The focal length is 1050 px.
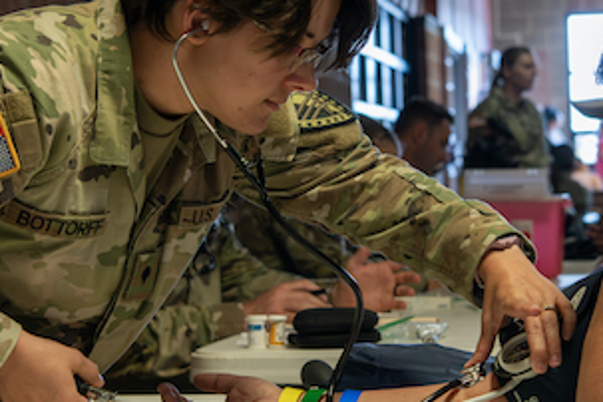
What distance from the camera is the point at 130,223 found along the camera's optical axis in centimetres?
133

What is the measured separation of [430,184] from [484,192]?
2.43m

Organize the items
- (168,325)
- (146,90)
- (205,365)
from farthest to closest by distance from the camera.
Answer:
1. (168,325)
2. (205,365)
3. (146,90)

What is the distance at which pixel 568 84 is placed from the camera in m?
12.9

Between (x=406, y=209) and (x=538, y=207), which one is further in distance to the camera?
(x=538, y=207)

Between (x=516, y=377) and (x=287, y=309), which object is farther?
(x=287, y=309)

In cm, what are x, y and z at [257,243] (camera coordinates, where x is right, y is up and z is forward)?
(-14, -14, 337)

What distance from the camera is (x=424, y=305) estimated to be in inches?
103

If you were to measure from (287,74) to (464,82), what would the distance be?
8795 mm

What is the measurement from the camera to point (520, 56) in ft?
23.1

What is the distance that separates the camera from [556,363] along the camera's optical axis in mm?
1196

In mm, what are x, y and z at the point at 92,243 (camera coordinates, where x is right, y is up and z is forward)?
(-254, -52, 1291)

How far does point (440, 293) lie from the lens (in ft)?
9.45

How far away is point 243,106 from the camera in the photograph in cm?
130

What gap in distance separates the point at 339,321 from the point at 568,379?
0.57m

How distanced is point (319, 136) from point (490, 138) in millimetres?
5369

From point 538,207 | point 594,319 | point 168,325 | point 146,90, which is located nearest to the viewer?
point 594,319

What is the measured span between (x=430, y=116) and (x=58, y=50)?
3.21m

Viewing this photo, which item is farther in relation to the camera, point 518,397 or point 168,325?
point 168,325

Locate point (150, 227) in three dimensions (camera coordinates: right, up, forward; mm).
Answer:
(-196, -35, 1377)

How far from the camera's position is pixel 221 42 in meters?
1.27

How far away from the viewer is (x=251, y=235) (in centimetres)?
336

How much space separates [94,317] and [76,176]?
22 centimetres
